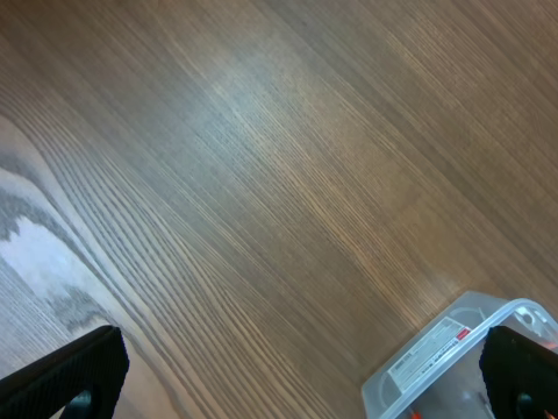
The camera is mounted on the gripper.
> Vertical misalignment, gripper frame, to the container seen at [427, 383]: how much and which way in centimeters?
Down 18.4 cm
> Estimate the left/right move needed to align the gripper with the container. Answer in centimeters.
Right 9.6 cm
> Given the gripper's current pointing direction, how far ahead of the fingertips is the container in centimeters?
Approximately 13.8 cm
